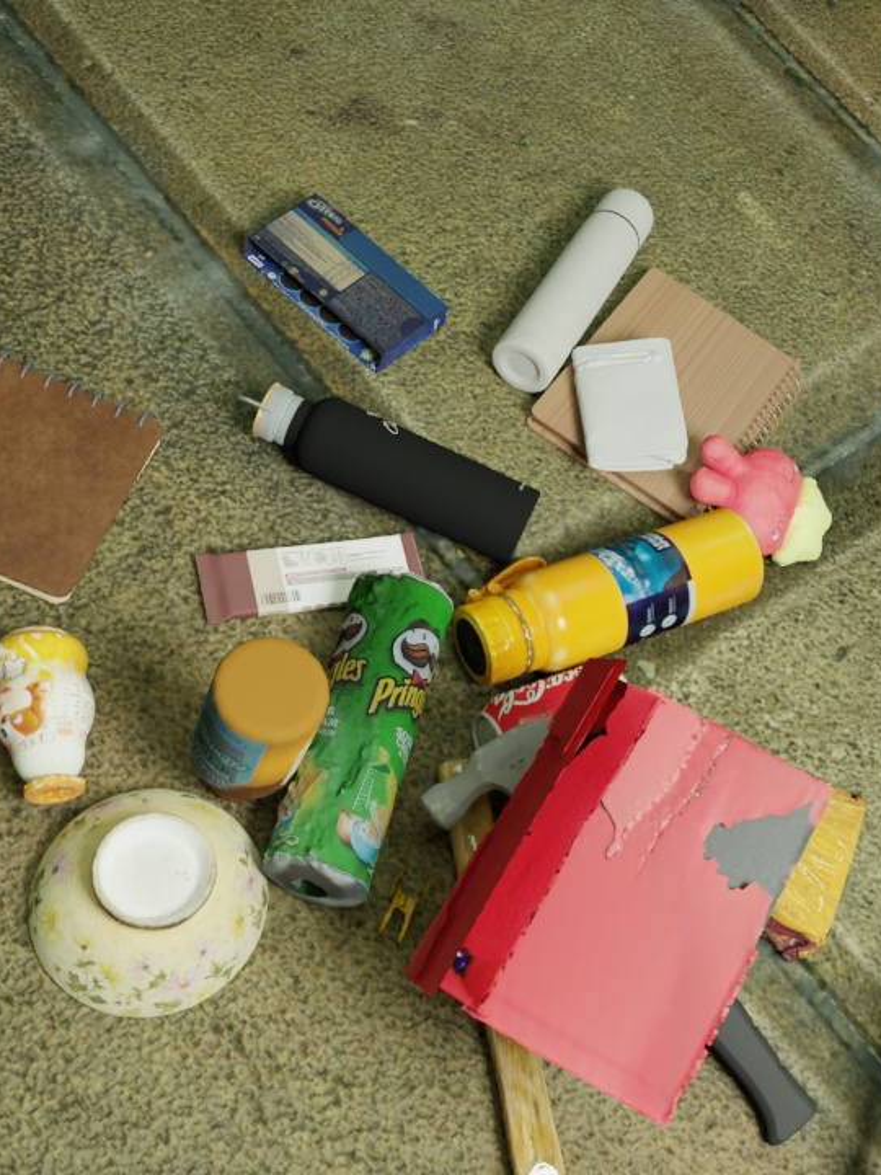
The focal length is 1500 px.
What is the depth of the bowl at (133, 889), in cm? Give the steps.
Edges: (28, 902), (267, 902)
Physical size parallel to the image plane ≈ 14.5 cm
Size in pixels = 267 - 28 = 239 px
Distance = focal length · physical size / size in pixels = 1500 · 14.5 / 239 = 91.0 cm
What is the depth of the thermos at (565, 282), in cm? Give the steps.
Edges: (639, 193), (509, 384)
Physical size parallel to the image plane ≈ 19.4 cm
Size in pixels = √((639 - 509)² + (384 - 193)²) = 231 px
Distance = focal length · physical size / size in pixels = 1500 · 19.4 / 231 = 126.0 cm
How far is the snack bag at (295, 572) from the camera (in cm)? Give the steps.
Edges: (200, 591), (422, 567)
Physical size parallel to the image plane ≈ 15.9 cm
Size in pixels = √((422 - 200)² + (591 - 567)²) = 223 px
Distance = focal length · physical size / size in pixels = 1500 · 15.9 / 223 = 107.0 cm
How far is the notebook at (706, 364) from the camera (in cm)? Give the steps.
Edges: (597, 328), (764, 442)
Physical size parallel to the image plane ≈ 16.8 cm
Size in pixels = √((764 - 597)² + (442 - 328)²) = 202 px
Distance = focal length · physical size / size in pixels = 1500 · 16.8 / 202 = 124.8 cm
